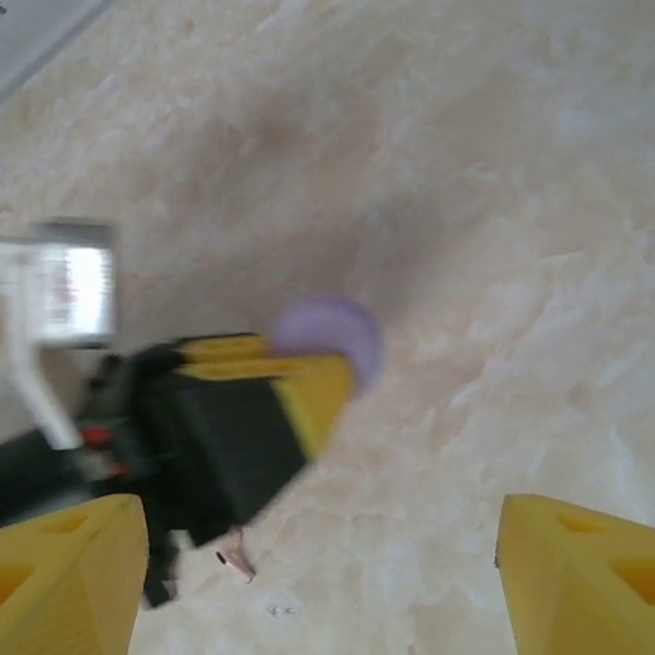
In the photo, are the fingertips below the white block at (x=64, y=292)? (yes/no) Yes
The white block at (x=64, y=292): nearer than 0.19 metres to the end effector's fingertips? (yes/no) Yes
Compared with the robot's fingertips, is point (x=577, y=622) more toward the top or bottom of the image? Bottom
